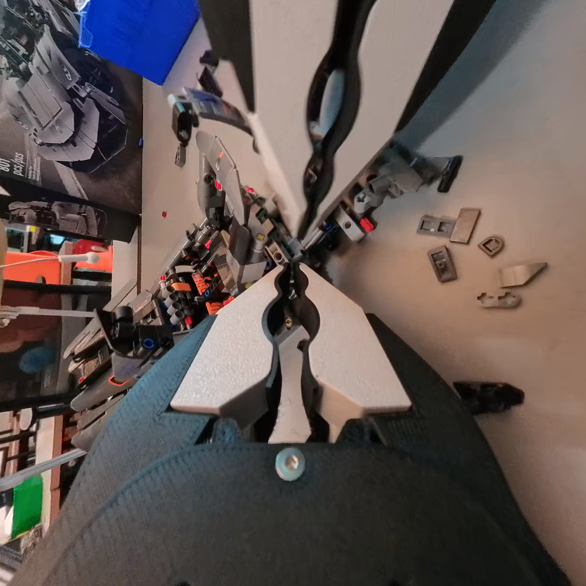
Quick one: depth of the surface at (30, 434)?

about 1.799 meters

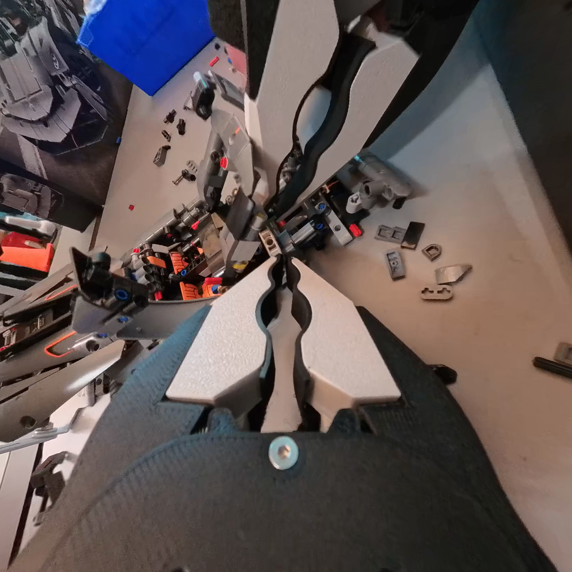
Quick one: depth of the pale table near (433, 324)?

about 0.126 meters

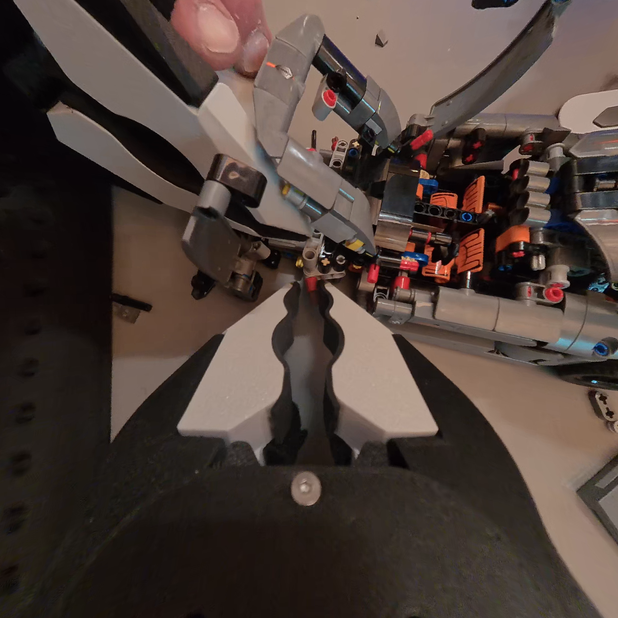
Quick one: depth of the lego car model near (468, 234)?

about 0.128 meters

